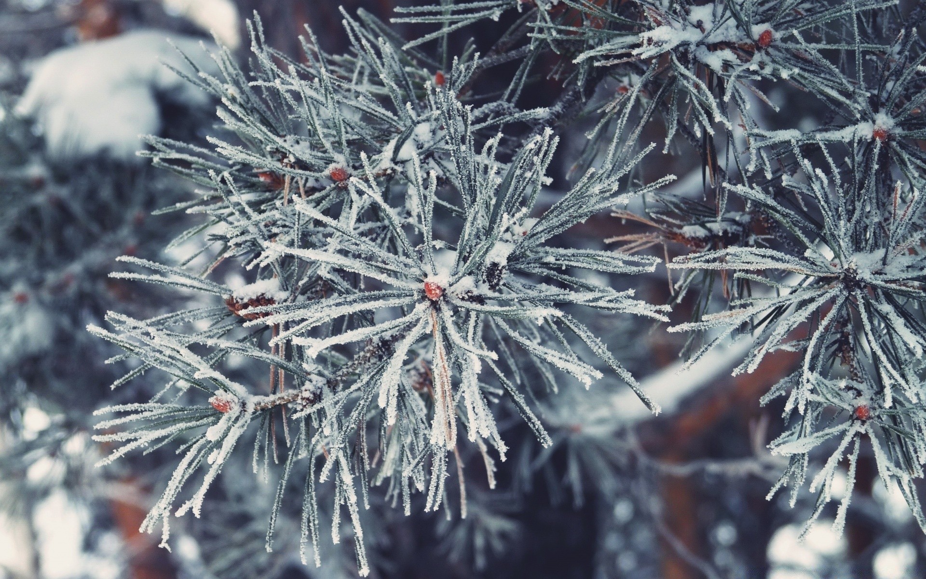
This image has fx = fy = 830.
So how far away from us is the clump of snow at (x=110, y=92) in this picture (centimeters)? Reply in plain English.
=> The depth is 58.2 cm.
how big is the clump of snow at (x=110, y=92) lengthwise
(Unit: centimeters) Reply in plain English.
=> Best guess, 14.0 cm.
